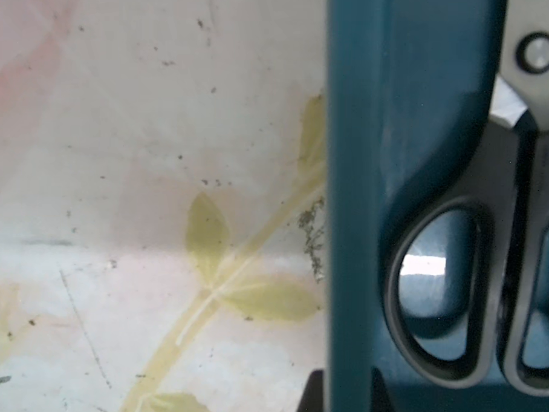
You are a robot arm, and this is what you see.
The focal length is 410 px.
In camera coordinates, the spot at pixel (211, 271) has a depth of 0.131 meters.
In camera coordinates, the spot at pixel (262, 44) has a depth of 0.105 meters.
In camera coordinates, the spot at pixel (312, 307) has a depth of 0.132 meters.
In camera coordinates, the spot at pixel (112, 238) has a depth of 0.130 meters.
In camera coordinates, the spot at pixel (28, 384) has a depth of 0.153 meters.
